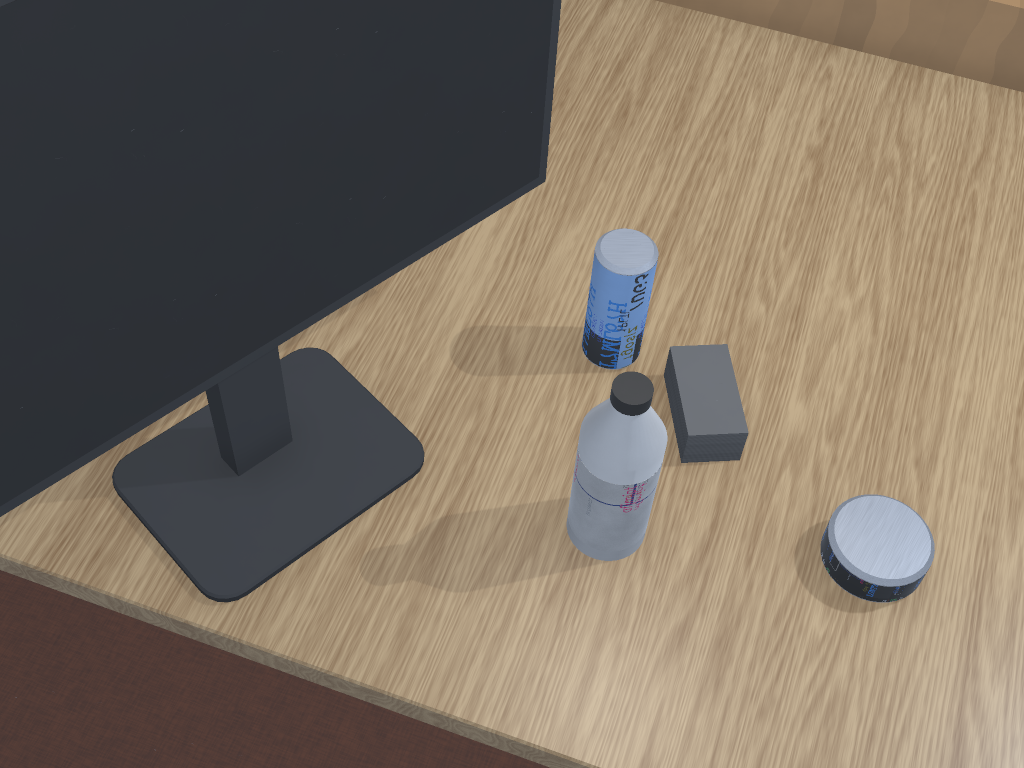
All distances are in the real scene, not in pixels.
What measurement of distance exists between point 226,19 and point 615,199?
0.62 m

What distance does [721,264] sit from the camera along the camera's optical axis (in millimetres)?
1255

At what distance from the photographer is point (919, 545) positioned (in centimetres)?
103.0

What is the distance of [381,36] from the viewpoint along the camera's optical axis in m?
0.84

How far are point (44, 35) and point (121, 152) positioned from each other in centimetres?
9.7

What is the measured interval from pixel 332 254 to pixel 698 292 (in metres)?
0.42

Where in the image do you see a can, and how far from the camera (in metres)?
(877,548), 1.027 metres

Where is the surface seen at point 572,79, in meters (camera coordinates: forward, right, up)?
(1.413, 0.066, 0.332)

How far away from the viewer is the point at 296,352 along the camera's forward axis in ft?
3.78

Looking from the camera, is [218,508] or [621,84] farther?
[621,84]

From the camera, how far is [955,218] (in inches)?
51.49

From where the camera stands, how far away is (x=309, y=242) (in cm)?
92.5

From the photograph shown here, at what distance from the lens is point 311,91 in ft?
2.72

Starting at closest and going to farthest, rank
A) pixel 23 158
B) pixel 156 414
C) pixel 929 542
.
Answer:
1. pixel 23 158
2. pixel 156 414
3. pixel 929 542

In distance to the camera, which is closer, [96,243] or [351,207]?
[96,243]

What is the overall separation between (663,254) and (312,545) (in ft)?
1.50

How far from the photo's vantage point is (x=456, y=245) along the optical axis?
4.117 feet

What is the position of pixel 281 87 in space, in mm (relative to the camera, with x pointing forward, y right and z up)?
(807, -144, 185)
